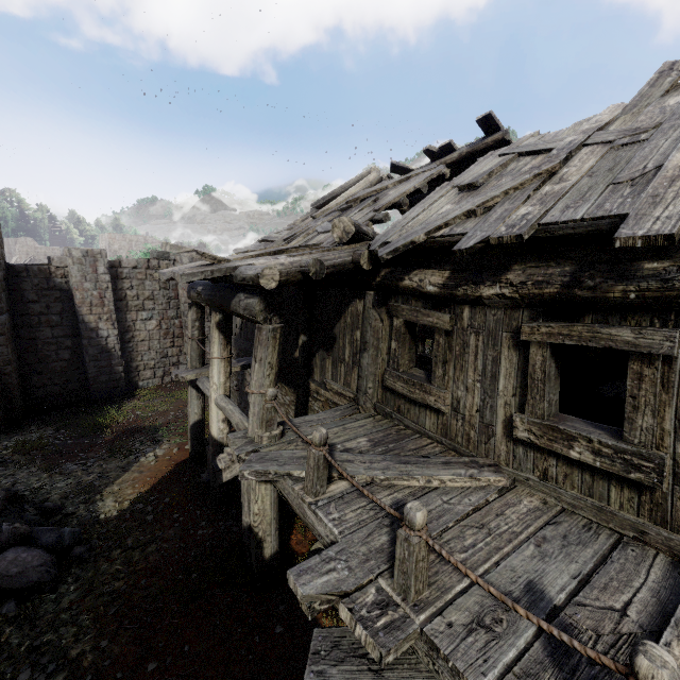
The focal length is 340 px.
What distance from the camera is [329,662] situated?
264 centimetres

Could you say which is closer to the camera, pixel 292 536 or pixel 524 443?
pixel 524 443

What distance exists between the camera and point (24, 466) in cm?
933

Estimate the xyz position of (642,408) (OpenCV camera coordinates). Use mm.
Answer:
(2841, 644, 3195)

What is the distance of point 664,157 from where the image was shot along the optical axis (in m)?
3.49

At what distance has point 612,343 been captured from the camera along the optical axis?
3301 millimetres

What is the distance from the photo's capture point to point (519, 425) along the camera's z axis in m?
4.09

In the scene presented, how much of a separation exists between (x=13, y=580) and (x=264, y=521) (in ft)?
13.8

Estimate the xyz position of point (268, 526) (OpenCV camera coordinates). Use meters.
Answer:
(-1.15, 2.98, 5.44)

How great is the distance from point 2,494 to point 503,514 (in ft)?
33.3

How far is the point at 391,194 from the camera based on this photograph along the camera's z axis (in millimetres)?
8398

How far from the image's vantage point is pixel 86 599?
214 inches

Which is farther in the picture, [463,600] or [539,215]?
[539,215]

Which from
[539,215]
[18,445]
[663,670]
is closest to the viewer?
[663,670]

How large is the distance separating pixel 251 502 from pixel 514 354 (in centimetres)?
449

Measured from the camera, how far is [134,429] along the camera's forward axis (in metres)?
11.7

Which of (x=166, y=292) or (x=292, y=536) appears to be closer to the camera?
(x=292, y=536)

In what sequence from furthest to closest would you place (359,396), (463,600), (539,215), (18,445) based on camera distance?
(18,445), (359,396), (539,215), (463,600)

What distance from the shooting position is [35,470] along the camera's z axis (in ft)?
30.1

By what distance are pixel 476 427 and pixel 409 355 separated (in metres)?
1.74

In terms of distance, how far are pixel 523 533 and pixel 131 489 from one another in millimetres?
8653

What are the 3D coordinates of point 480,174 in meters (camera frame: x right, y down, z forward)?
(2.37, -2.78, 5.73)

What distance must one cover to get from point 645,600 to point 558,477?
4.19 ft
